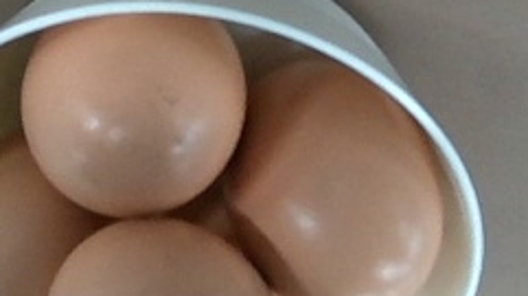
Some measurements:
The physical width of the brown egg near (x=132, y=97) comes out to 4 cm.
